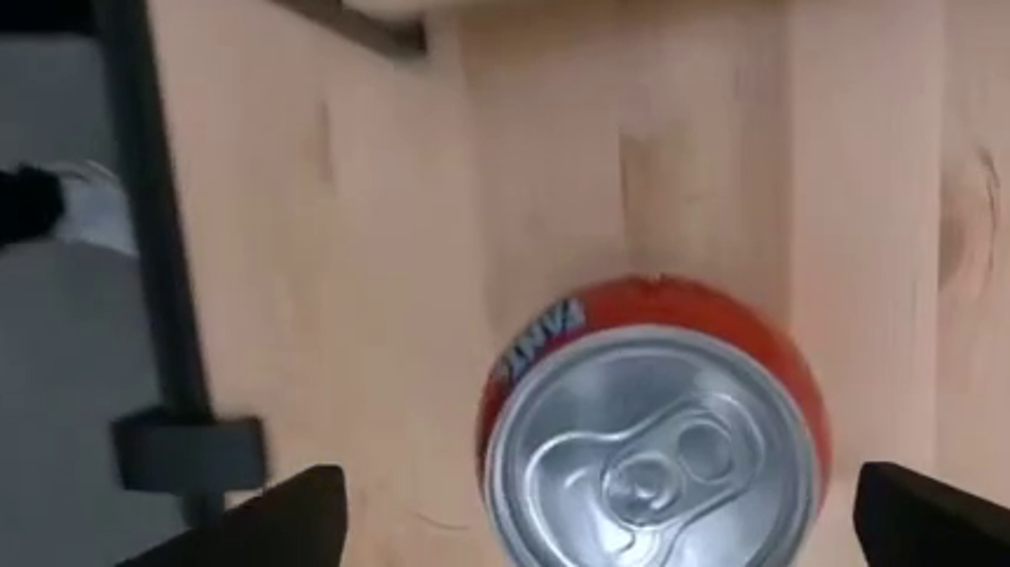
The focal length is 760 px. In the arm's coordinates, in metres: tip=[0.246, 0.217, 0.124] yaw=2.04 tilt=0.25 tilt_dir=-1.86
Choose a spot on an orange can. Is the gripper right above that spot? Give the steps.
Orange can: pixel (650, 479)
Going straight down, the gripper lands at: (618, 465)
Offset right in the image ~ 0.005 m
Offset up in the image ~ -0.003 m
Image right, in the arm's axes = (cos(yaw), sin(yaw)) = (cos(2.04), sin(2.04)) = (-0.452, 0.892)
Image up, in the arm's axes = (-sin(yaw), cos(yaw)) = (-0.892, -0.452)
Move = offset right * image right + offset up * image up = 0.005 * (-0.452, 0.892) + (-0.003) * (-0.892, -0.452) = (0.000, 0.006) m
Goal = tip + move = (0.246, 0.217) + (0.000, 0.006) = (0.246, 0.223) m
Distance to move = sqrt(0.000**2 + 0.006**2) = 0.006 m
Lined up (within 0.02 m)? 0.006 < 0.02, so yes
